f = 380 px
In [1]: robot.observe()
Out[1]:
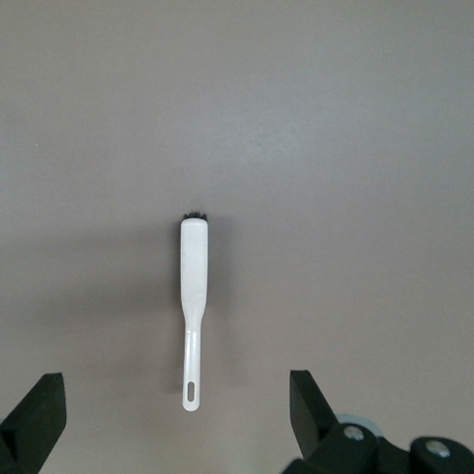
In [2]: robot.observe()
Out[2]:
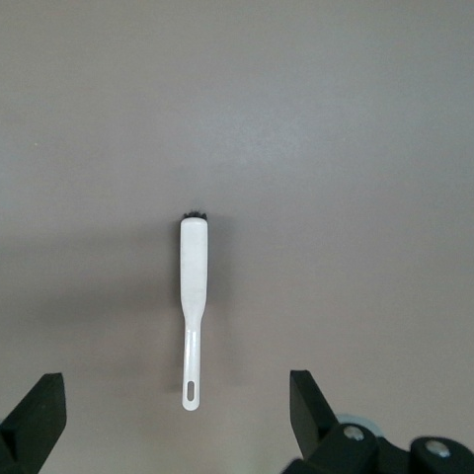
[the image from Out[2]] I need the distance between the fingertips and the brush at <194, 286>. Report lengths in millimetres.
390 millimeters

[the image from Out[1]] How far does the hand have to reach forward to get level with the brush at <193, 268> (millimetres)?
383 millimeters

